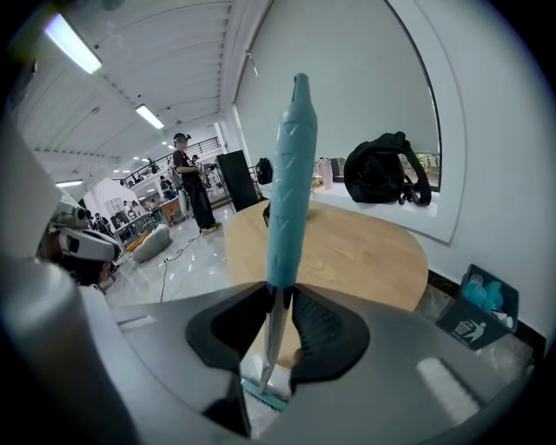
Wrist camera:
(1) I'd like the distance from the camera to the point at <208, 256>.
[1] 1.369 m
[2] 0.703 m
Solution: [1] 1.369 m
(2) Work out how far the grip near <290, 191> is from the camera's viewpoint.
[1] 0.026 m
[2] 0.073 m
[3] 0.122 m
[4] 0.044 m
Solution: [2] 0.073 m
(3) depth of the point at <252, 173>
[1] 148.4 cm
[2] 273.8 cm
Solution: [2] 273.8 cm
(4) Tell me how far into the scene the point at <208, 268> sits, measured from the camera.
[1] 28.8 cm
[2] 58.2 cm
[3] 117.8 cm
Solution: [3] 117.8 cm
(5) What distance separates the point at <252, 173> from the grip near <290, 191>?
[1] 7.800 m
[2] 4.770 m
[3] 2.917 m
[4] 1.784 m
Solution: [3] 2.917 m
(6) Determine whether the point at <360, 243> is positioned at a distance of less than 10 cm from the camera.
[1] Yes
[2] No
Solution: [2] No
